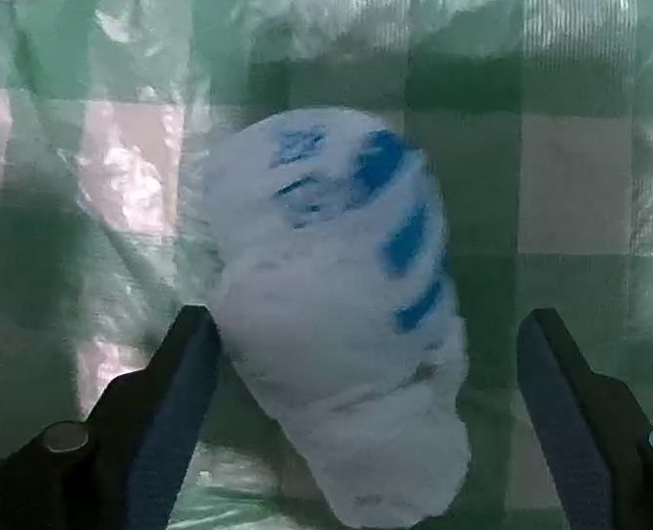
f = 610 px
Pixel <161, 491> appears at a camera distance of 8.5 cm.
The z-distance from the camera to pixel <551, 414> is 9.7 cm.
The range from the camera to pixel <136, 106> is 15.6 cm.
Seen from the camera, pixel <178, 4> lies at a depth of 15.1 cm.
Seen from the camera, pixel <418, 44> lies at a depth of 14.3 cm.
